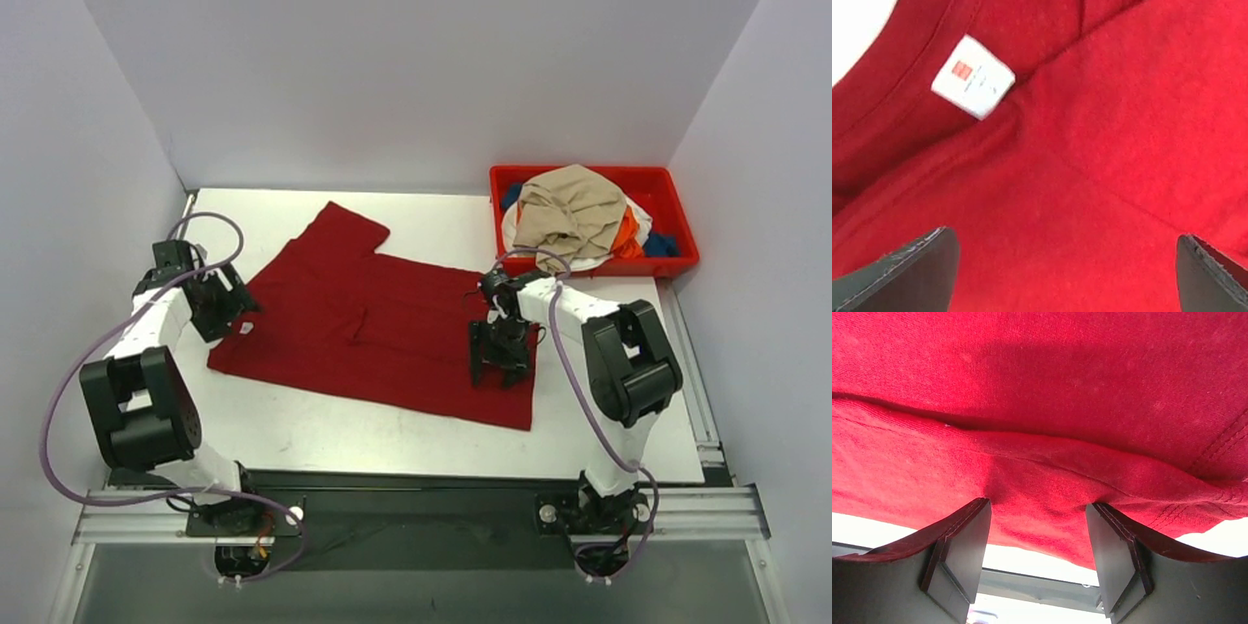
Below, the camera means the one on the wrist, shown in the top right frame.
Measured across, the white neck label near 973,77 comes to 0.026m.
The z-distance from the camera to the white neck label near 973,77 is 0.189m.
